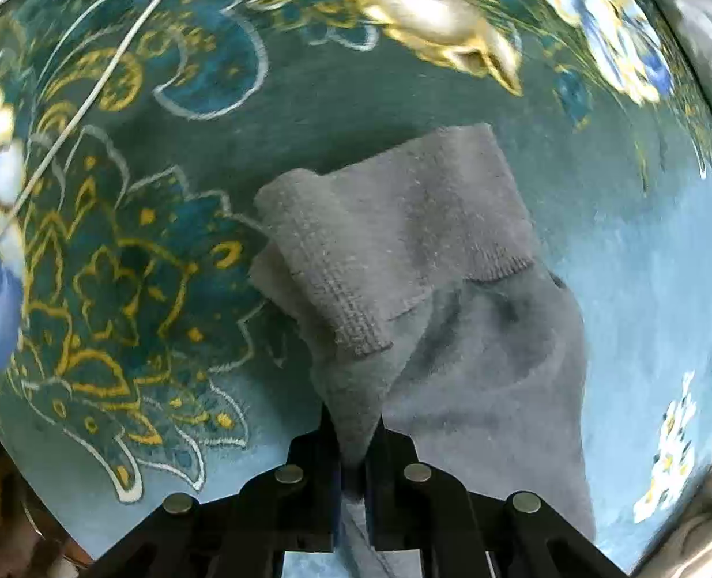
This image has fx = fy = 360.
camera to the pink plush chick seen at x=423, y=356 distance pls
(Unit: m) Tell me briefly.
I don't see a pink plush chick.
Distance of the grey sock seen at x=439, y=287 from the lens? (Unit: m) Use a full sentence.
Relative to the camera, the grey sock seen at x=439, y=287 sits at a depth of 0.127 m.
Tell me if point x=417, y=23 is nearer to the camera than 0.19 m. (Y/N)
Y
